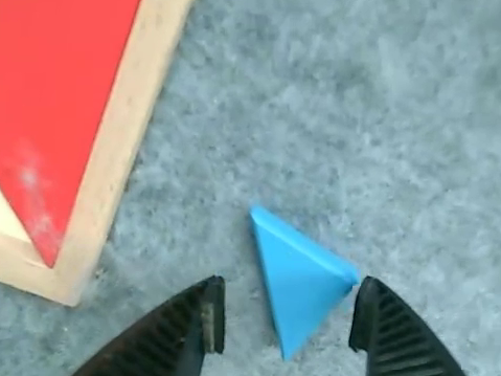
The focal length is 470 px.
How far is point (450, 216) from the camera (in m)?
0.13
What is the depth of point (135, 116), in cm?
11.2
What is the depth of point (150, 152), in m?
0.12
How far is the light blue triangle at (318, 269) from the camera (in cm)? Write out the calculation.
Physical size ~ 2.6 cm
Edge pixels: (263, 284), (350, 262)
Apparent size = sqrt((350 - 263)**2 + (284 - 262)**2) = 90 px
Distance from the camera = focal length * physical size / apparent size = 470 * 2.6 / 90 = 13.6 cm
